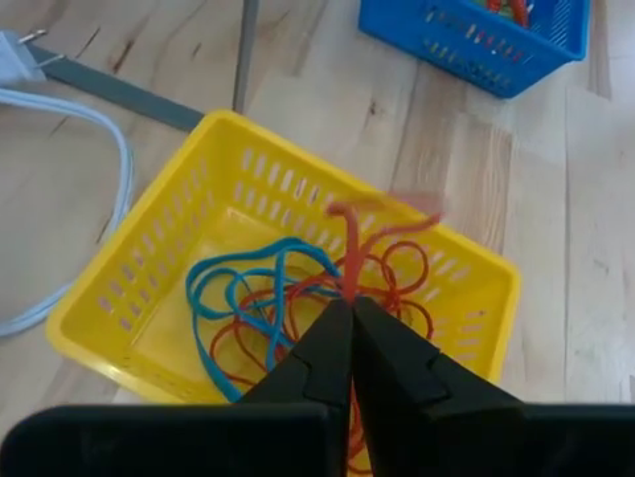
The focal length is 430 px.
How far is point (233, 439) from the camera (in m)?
0.04
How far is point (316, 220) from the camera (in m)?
0.21
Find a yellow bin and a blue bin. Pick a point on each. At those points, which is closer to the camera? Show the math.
Yellow bin: at (242, 191), depth ≈ 21.2 cm
Blue bin: at (502, 54), depth ≈ 28.1 cm
Compare the depths: 21.2 < 28.1
Closer: yellow bin
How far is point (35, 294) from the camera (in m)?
0.19
